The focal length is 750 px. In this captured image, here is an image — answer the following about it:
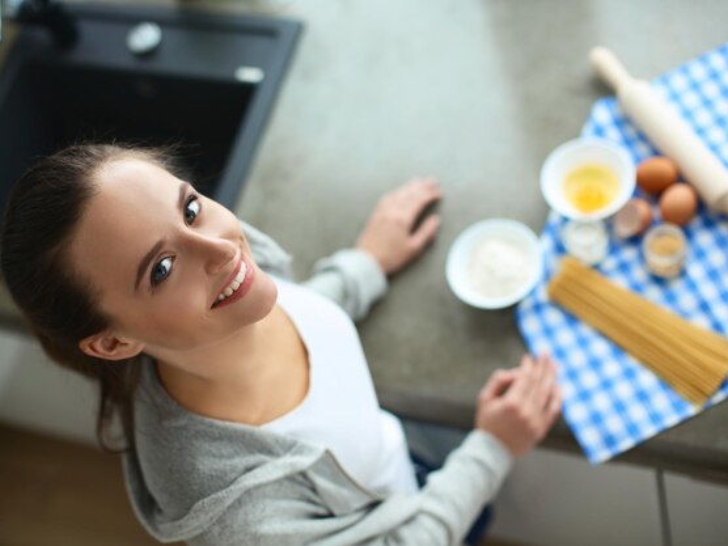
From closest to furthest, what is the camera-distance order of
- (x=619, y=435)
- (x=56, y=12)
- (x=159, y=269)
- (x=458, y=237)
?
(x=159, y=269) → (x=619, y=435) → (x=458, y=237) → (x=56, y=12)

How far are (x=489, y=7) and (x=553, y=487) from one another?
0.81 m

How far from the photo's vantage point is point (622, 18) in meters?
1.22

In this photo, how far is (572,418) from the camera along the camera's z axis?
100 centimetres

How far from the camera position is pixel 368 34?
135 centimetres

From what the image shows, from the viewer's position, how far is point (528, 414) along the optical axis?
3.25 ft

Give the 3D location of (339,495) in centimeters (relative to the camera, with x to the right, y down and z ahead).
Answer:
(-3, 28, 94)

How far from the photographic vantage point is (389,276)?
1.14 metres

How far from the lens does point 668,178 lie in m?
1.06

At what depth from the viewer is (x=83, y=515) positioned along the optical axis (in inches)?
75.3

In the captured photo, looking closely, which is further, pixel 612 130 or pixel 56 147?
pixel 56 147

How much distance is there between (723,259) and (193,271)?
704mm

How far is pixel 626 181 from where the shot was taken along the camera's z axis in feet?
3.52

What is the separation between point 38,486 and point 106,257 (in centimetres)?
148

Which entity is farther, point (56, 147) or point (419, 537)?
point (56, 147)

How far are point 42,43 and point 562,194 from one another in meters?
1.05

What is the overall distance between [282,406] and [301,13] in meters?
0.77

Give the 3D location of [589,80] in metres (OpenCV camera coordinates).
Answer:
(0.36, -0.30, 1.20)

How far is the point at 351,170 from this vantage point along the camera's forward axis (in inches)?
48.8

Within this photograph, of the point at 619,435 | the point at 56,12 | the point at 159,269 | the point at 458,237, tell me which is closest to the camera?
the point at 159,269

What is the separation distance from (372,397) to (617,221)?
1.40 ft

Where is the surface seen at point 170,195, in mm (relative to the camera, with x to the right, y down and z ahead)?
(-205, -82, 795)
